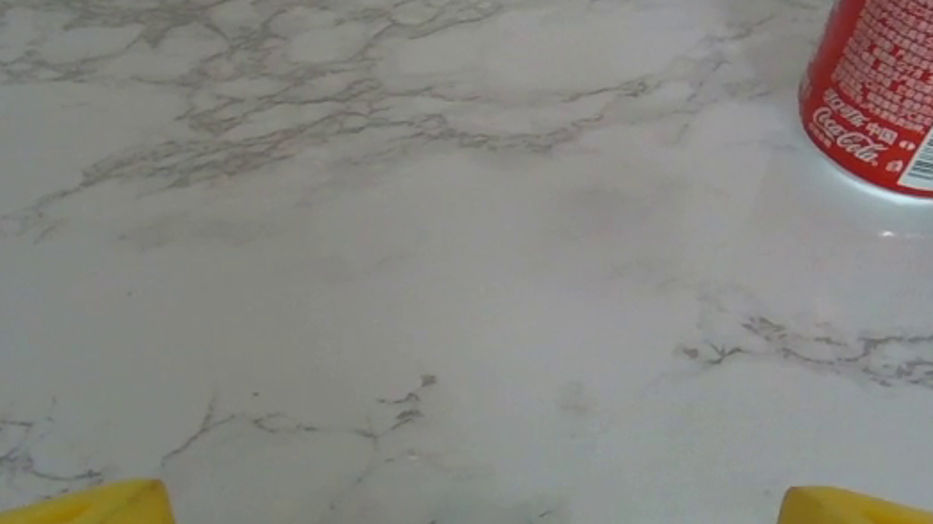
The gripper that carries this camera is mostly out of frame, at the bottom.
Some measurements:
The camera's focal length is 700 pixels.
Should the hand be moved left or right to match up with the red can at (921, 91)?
right
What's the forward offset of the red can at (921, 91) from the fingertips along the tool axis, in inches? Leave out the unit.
4.4
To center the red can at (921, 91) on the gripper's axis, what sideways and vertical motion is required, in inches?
4.5 right; 1.3 up
